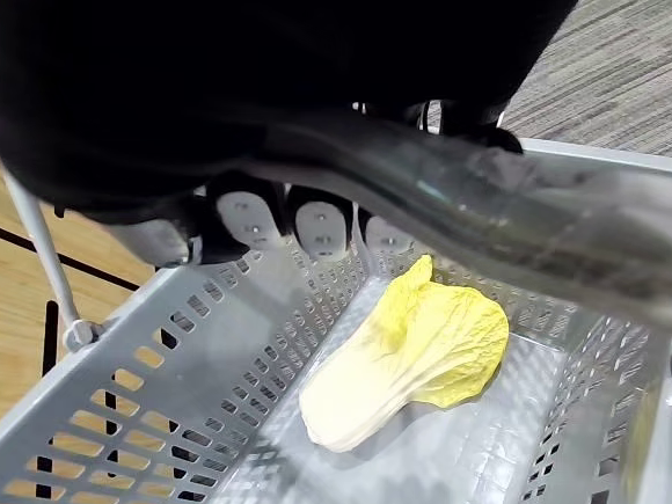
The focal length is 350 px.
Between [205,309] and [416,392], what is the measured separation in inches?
7.10

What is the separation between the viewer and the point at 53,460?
0.170m

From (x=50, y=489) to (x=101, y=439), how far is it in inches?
1.21

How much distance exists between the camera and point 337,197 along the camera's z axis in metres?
0.079

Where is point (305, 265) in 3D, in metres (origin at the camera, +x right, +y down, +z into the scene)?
(-0.026, 0.012, 0.299)

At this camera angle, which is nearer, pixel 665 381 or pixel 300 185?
pixel 300 185

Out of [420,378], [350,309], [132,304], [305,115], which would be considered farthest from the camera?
[350,309]

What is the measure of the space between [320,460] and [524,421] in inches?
6.63

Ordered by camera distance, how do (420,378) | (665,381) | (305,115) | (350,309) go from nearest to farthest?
(305,115)
(665,381)
(420,378)
(350,309)

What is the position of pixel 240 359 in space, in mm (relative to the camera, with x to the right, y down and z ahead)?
(-75, 85, 270)

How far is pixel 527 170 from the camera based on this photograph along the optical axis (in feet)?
0.196

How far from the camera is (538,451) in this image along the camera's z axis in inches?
10.12

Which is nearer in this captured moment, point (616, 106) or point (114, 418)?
point (114, 418)

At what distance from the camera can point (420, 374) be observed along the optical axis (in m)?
0.272

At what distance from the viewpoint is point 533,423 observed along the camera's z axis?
0.275 meters

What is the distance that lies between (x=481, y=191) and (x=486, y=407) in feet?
0.941

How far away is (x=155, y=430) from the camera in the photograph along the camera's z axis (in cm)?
22.1

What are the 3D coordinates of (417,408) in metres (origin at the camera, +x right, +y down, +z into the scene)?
(0.070, 0.135, 0.300)

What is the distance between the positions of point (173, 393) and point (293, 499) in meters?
0.141

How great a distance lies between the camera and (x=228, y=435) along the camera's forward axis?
0.914 ft

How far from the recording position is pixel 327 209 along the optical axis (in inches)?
3.19

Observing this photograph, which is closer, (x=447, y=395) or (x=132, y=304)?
(x=132, y=304)

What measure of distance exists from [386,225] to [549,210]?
34 millimetres
